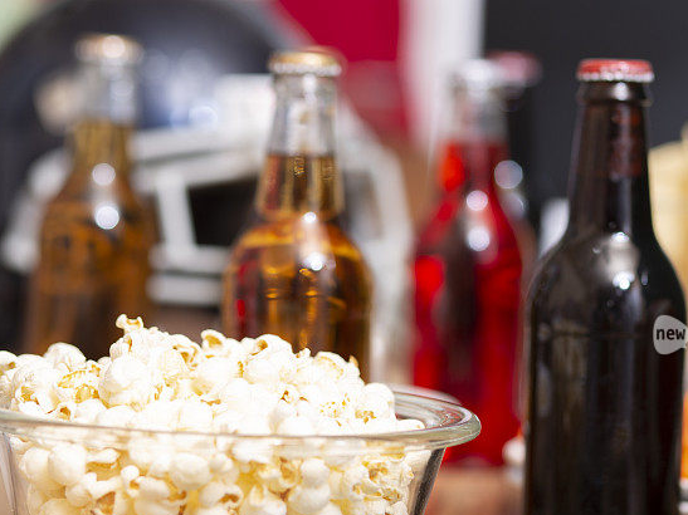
Give your best guess for how wide the red bottle located at (474, 271) is.
1: 36 mm 2: 67 mm 3: 124 mm
-> 2
Which is farther from the spot the photo was taken from, the red bottle located at (474, 271) or the amber beer bottle located at (604, 349)?
1: the amber beer bottle 2: the red bottle
-> 2
Please tell me how long the red bottle located at (474, 271) is.
1: 243 mm 2: 113 mm 3: 525 mm
-> 1
